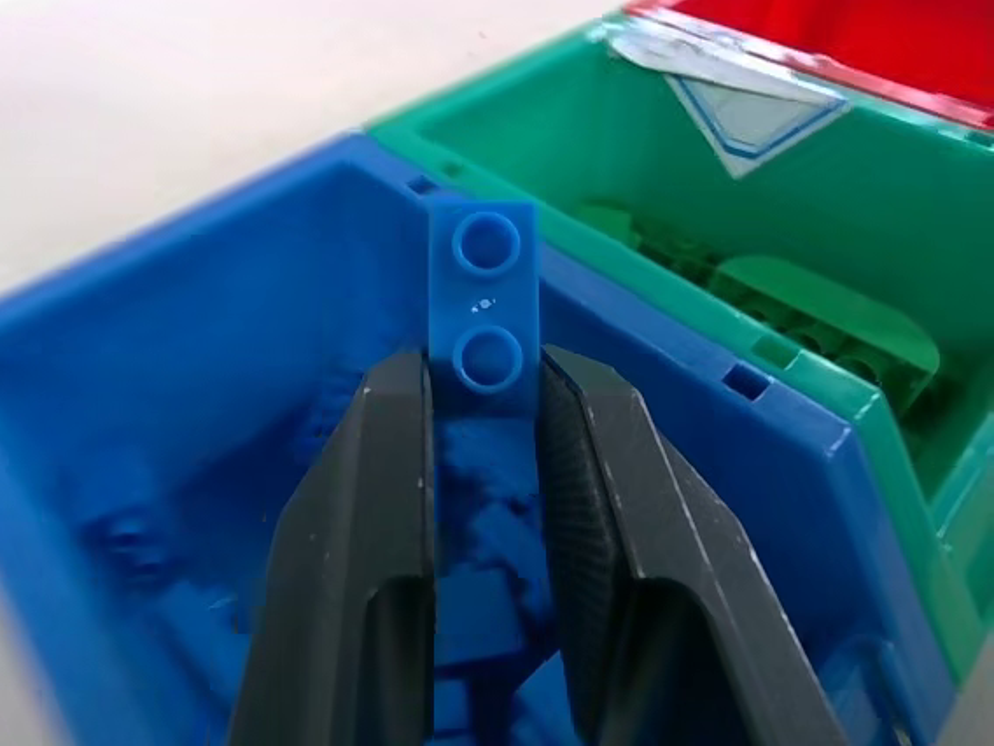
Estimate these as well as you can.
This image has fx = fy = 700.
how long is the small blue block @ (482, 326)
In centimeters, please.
about 2.8 centimeters
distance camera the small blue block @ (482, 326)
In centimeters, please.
about 9.0 centimeters
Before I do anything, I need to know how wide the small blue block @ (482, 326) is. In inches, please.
about 0.6 inches
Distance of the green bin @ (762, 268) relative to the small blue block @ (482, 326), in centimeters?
about 16.2 centimeters
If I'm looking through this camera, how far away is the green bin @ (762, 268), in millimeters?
about 218 millimeters
